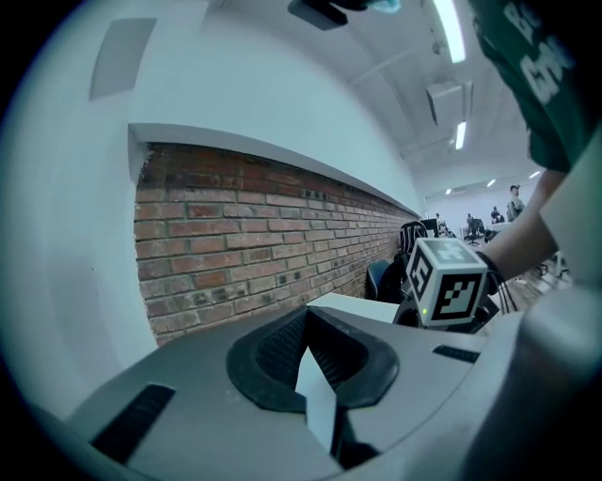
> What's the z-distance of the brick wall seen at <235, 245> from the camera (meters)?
0.50
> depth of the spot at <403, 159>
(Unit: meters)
2.73
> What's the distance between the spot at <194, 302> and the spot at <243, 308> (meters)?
0.18
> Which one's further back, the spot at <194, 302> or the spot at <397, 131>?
spot at <397, 131>
